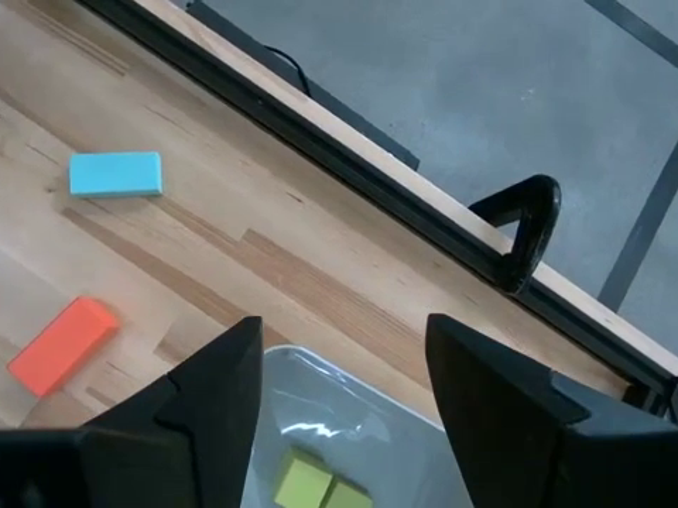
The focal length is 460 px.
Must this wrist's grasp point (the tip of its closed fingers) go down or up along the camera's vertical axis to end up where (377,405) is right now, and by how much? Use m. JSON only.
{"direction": "down", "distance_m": 0.095}

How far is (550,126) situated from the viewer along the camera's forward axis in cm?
149.2

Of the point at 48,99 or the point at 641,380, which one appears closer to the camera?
the point at 48,99

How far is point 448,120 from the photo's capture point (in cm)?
141.7

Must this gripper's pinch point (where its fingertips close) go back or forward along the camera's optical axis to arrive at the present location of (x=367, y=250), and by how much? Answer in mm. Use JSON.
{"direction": "forward", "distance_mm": 255}

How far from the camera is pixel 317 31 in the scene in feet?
4.483

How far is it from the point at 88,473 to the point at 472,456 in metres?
0.070

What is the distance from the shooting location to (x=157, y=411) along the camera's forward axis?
61 mm

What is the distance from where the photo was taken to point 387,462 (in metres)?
0.343

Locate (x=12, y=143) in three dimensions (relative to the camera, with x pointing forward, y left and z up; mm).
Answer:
(319, 241, 82)

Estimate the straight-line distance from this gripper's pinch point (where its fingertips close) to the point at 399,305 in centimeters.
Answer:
25.9

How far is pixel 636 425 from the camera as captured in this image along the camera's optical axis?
61 mm

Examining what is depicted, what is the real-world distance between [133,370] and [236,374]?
278mm

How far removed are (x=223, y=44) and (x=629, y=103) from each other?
1.636m

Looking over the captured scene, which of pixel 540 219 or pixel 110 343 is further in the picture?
pixel 540 219

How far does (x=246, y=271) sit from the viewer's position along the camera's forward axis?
342mm

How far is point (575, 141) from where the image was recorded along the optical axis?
4.938 feet

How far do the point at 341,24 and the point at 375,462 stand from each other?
1.349m

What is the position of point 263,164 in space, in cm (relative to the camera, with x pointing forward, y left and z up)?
(35.7, 6.0, 7.0)

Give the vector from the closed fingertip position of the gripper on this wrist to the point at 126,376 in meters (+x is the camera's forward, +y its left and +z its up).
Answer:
(0.204, 0.154, -0.067)

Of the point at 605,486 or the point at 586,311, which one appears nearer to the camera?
the point at 605,486

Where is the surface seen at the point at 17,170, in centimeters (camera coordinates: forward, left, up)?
(31.7, 23.5, 6.2)

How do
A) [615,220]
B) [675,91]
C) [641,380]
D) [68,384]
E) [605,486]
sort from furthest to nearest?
[675,91] > [615,220] > [641,380] > [68,384] > [605,486]

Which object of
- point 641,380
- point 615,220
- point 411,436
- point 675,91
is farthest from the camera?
point 675,91

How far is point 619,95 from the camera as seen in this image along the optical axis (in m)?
1.571

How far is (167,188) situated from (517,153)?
1329mm

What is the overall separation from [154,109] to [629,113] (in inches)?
65.95
